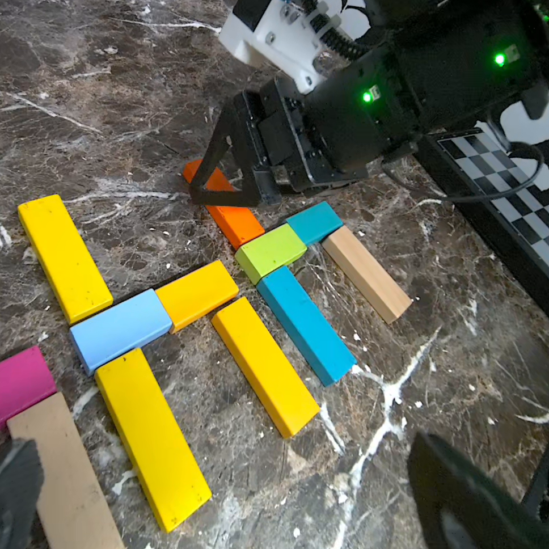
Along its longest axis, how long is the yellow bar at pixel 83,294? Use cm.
Approximately 9.2 cm.
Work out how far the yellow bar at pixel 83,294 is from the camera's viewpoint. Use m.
It's roughly 0.252 m from the lens.
